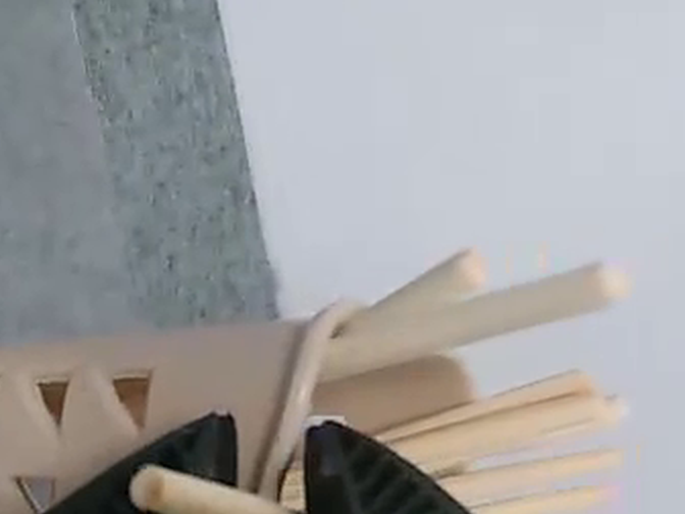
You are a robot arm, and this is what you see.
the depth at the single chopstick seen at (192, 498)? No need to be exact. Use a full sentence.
Relative to the camera, the single chopstick seen at (192, 498) sits at a depth of 11 centimeters.
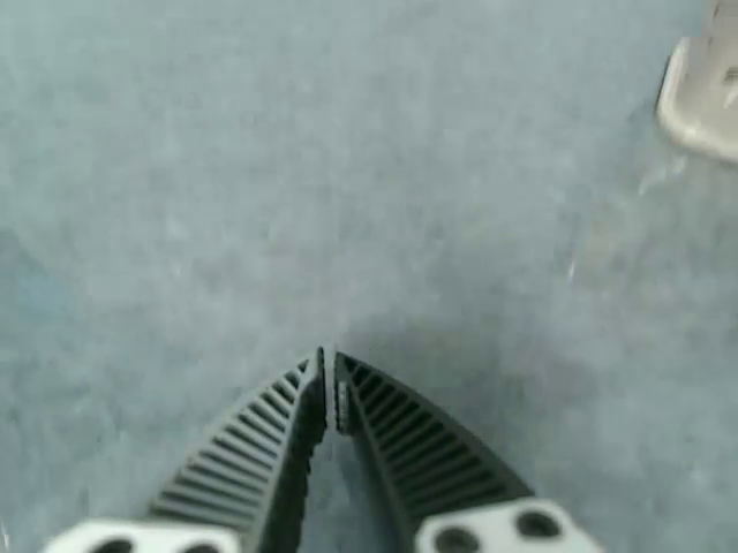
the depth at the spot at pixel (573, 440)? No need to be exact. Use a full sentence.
Relative to the camera, the spot at pixel (573, 440) sits at a depth of 17 centimeters.
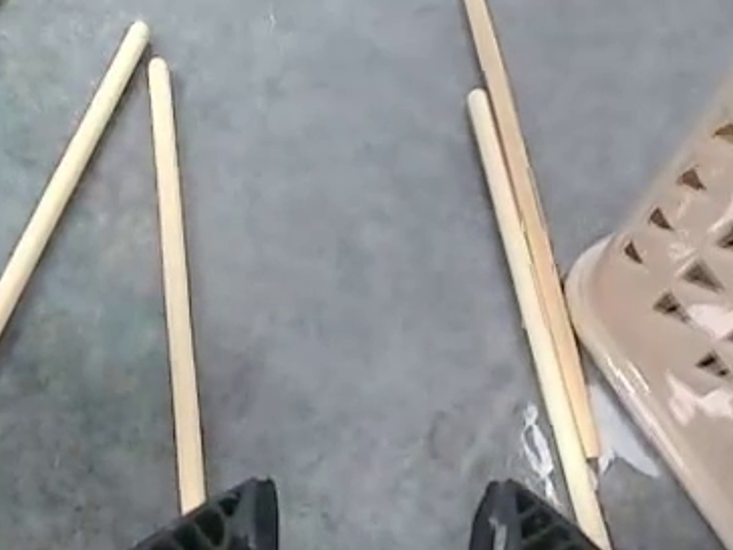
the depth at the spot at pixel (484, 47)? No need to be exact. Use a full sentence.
Relative to the camera, the spot at pixel (484, 47) sits at a depth of 27 centimeters.
